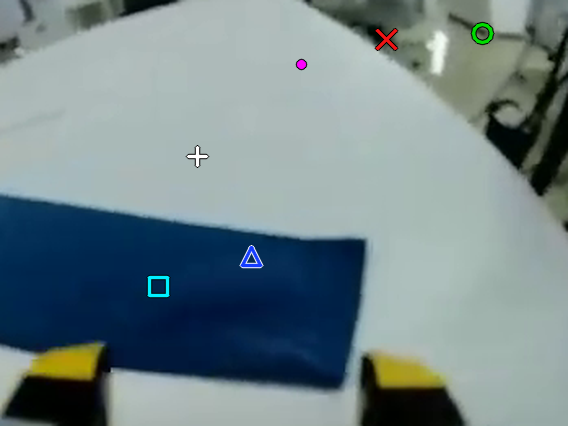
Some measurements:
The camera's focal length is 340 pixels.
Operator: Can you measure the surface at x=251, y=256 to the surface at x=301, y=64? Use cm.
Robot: Roughly 29.3 cm in a straight line.
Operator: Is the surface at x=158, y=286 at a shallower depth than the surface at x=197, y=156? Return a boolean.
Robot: True
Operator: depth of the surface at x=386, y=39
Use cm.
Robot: 204.4 cm.
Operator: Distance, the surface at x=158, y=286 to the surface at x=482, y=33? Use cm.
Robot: It comes to 394.6 cm.
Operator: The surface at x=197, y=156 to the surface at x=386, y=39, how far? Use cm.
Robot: Around 223.7 cm, point to point.
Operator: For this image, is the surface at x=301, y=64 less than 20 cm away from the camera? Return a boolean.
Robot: False
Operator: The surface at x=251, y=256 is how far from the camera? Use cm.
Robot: About 20.0 cm.
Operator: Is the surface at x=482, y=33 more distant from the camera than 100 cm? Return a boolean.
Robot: True
